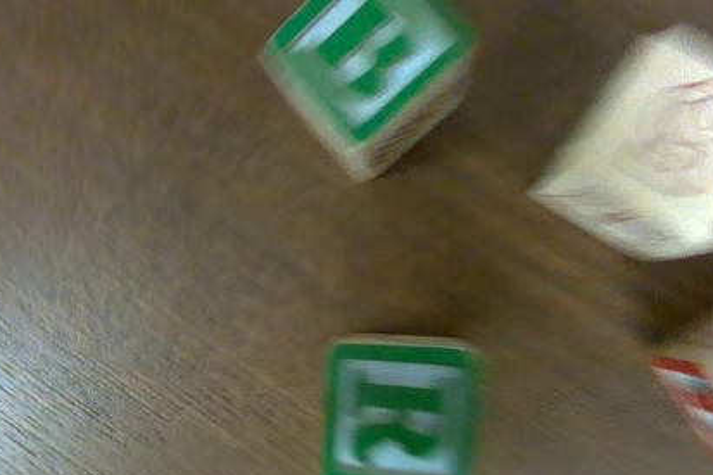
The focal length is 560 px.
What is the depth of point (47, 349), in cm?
15.7
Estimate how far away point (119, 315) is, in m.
0.153
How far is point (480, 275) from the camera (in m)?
0.137
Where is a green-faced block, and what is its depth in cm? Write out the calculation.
Location: (401, 379)
Edges: (326, 413), (474, 419)
Size in pixels = √((474 − 326)² + (419 − 413)²) = 148 px
True size ≈ 2.9 cm
Depth = focal length × true size ÷ size in pixels = 560 × 2.9 ÷ 148 = 11.0 cm
